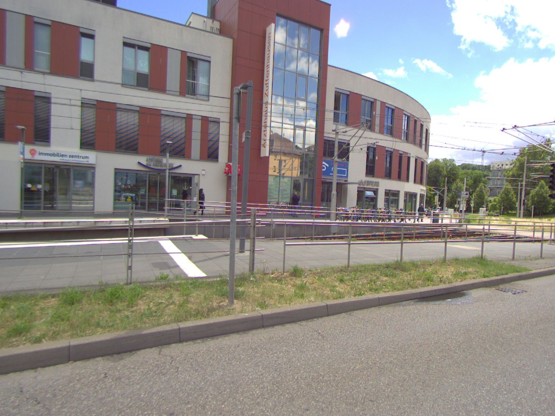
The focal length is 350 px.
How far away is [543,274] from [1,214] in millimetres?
20858

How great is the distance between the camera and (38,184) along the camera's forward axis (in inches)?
819

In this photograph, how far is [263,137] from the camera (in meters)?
24.7

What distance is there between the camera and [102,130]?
71.8ft

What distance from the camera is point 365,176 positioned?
1266 inches

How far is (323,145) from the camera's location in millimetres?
29499

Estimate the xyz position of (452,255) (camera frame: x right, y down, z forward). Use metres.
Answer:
(4.41, 1.14, 8.74)

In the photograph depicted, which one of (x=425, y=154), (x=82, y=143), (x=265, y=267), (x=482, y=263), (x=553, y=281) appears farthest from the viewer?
(x=425, y=154)

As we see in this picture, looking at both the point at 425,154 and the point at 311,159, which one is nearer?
the point at 311,159

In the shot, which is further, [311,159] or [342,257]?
[311,159]

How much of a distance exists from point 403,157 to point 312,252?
31.4 m

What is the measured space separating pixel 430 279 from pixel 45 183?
24.3 meters

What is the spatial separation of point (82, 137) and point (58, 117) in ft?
5.17

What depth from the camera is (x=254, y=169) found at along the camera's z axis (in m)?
25.5

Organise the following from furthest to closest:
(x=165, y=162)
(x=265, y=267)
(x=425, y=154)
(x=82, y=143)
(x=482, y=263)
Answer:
(x=425, y=154) > (x=82, y=143) > (x=165, y=162) > (x=482, y=263) > (x=265, y=267)

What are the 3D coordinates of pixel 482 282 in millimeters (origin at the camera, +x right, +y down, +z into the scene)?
(4083, 1430, 6876)

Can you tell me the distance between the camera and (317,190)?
28.2 metres

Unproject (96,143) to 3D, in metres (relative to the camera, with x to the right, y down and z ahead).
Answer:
(-11.08, -3.77, 21.82)

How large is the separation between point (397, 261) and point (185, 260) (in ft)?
14.6

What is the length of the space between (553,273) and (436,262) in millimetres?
2726

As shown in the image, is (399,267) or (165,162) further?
(165,162)

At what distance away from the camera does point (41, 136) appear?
20.6 meters

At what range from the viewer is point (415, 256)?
8.43 metres
